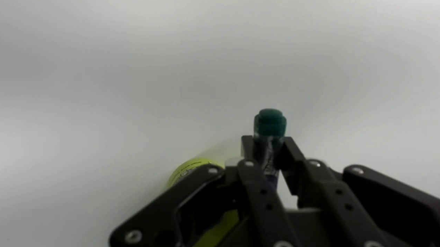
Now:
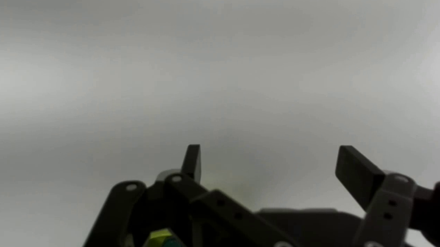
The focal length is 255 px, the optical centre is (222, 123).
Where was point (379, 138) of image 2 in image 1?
[340, 46]
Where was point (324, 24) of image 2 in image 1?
out of view
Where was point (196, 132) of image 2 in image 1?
[184, 103]
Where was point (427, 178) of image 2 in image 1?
[390, 65]
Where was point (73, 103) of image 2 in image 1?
[56, 122]
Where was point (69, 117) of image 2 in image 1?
[57, 137]
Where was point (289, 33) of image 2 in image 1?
out of view
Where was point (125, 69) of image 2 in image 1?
[93, 69]
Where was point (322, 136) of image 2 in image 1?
[293, 63]
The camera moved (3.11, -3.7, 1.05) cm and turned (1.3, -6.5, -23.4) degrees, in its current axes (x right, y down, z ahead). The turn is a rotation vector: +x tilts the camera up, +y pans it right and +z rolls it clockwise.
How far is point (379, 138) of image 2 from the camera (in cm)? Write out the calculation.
Same point in image 1: (340, 46)
Lens distortion: small
Corrected for the turn = (340, 46) rotated by (-1.3, 6.5, 23.4) degrees = (398, 110)
Shift in y = 110 - 138 = -28 px
Pixels from centre = 110 - 123 = -13 px
Depth = (focal length · move down - pixels from centre · move ahead) / shift = (255 · (-3.7) - (-13) · 1.05) / (-28) = (-943.5 - (-13.65)) / (-28) = -929.85 / (-28) = 33.2 cm
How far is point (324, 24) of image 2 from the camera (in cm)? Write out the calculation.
Same point in image 1: out of view, so can't triangulate
Estimated depth ≈ 28.9 cm
